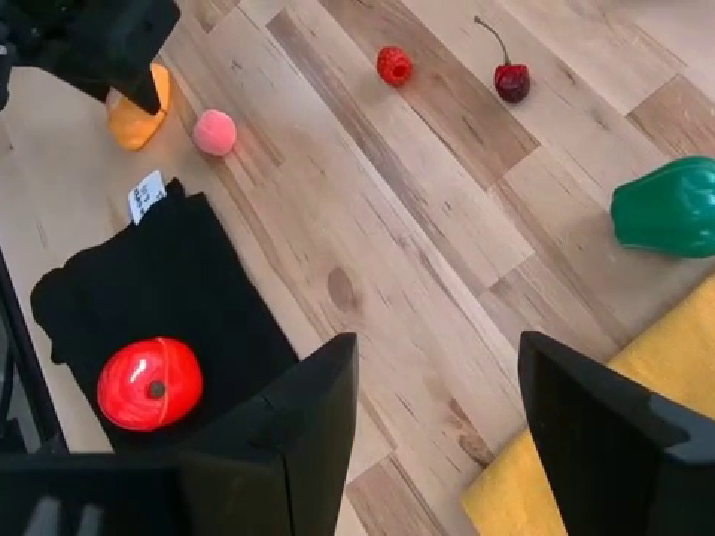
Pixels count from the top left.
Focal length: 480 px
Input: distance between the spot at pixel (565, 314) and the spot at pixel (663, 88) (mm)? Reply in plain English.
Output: Straight-line distance, the spot at pixel (565, 314) to the spot at pixel (663, 88): 141 mm.
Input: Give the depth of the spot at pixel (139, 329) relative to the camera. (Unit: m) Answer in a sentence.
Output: The z-distance from the camera to the spot at pixel (139, 329) is 0.355 m.
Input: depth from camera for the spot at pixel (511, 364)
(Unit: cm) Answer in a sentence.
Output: The distance from the camera to the spot at pixel (511, 364) is 26.5 cm.
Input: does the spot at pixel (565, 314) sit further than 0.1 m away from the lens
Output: yes
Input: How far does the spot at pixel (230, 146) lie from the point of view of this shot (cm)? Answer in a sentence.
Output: Seen from the camera, the spot at pixel (230, 146) lies at a depth of 37.1 cm.
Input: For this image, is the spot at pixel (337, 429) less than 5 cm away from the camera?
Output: no
